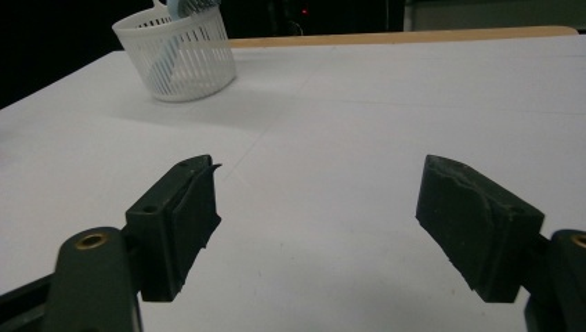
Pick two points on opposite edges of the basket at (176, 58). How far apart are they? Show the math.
Real span ≈ 11.6 cm
Edge pixels: (131, 60), (227, 38)
Apparent span = √((227 - 131)² + (60 - 38)²) = 98 px
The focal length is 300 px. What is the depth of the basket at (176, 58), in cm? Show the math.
Depth = focal length × real span / apparent span = 300 × 11.6 / 98 = 35.5 cm
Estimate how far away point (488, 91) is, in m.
0.271
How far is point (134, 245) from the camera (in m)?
0.070
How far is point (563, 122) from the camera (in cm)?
22.5
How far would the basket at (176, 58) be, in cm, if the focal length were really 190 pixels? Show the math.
Depth = focal length × real span / apparent span = 190 × 11.6 / 98 = 22.5 cm
